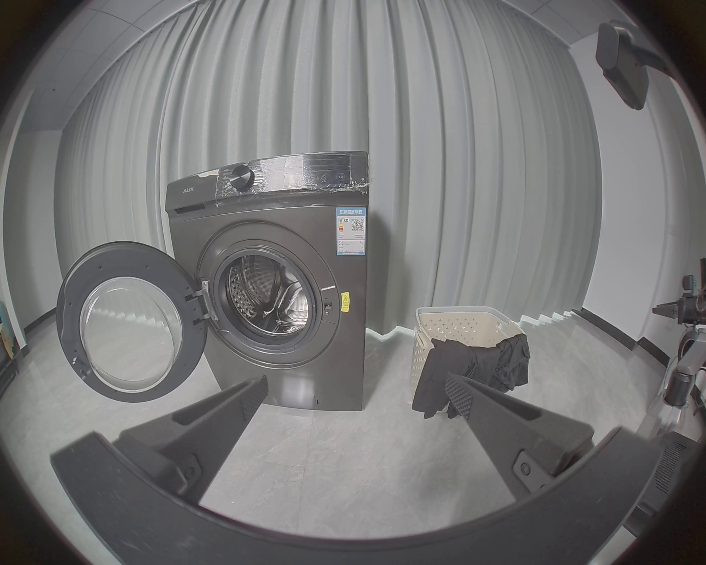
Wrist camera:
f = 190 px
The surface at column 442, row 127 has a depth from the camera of 77.1 centimetres.
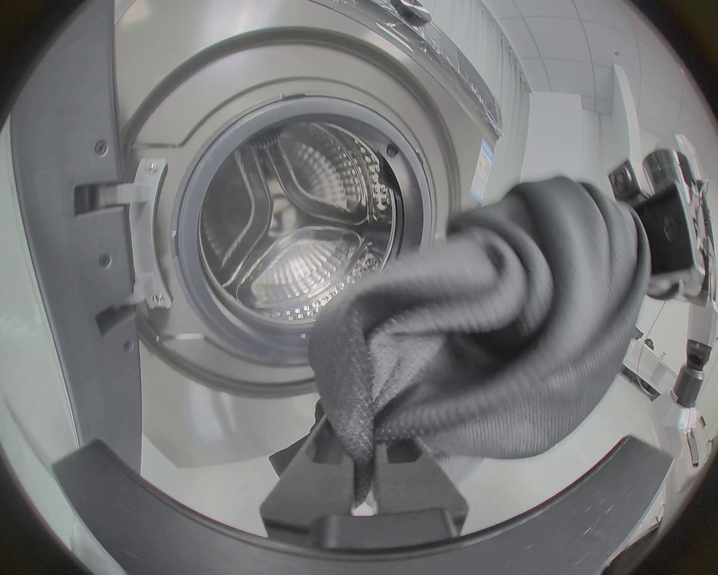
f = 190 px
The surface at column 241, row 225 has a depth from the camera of 38.9 centimetres.
